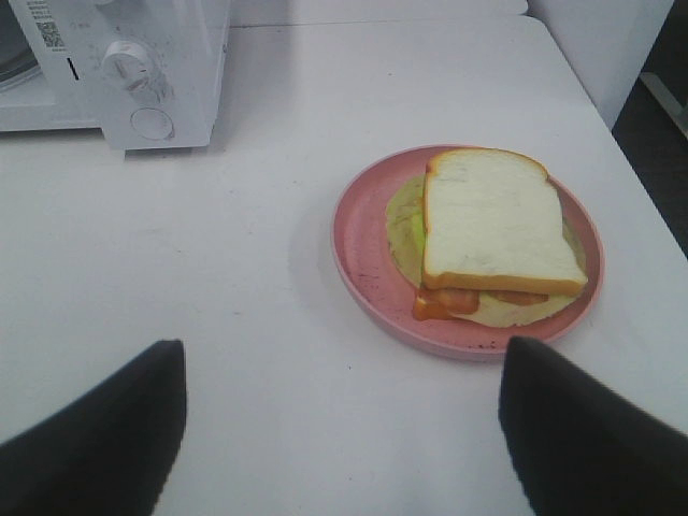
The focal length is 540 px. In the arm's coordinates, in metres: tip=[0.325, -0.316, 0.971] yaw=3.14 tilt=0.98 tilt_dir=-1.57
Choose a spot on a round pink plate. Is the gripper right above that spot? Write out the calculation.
Round pink plate: pixel (361, 246)
Going straight down, the gripper lands: below the image
Offset right in the image ≈ 0.022 m
Offset up in the image ≈ 0.206 m
Image right, in the arm's axes = (cos(yaw), sin(yaw)) = (cos(3.14), sin(3.14)) = (-1.000, 0.002)
Image up, in the arm's axes = (-sin(yaw), cos(yaw)) = (-0.002, -1.000)
Move = offset right · image right + offset up · image up = 0.022 · (-1.000, 0.002) + 0.206 · (-0.002, -1.000) = (-0.022, -0.206) m
Goal = tip + move = (0.325, -0.316) + (-0.022, -0.206) = (0.303, -0.522) m
Length of the move = √((-0.022)² + (-0.206)²) = 0.207 m
Lined up (within 0.02 m)? 0.207 ≥ 0.02, so no
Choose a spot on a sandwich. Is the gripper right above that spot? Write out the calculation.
Sandwich: pixel (490, 231)
Going straight down, the gripper lands: below the image
Offset right in the image ≈ 0.113 m
Offset up in the image ≈ 0.184 m
Image right, in the arm's axes = (cos(yaw), sin(yaw)) = (cos(3.14), sin(3.14)) = (-1.000, 0.002)
Image up, in the arm's axes = (-sin(yaw), cos(yaw)) = (-0.002, -1.000)
Move = offset right · image right + offset up · image up = 0.113 · (-1.000, 0.002) + 0.184 · (-0.002, -1.000) = (-0.113, -0.184) m
Goal = tip + move = (0.325, -0.316) + (-0.113, -0.184) = (0.212, -0.500) m
Length of the move = √((-0.113)² + (-0.184)²) = 0.216 m
Lined up (within 0.02 m)? 0.216 ≥ 0.02, so no
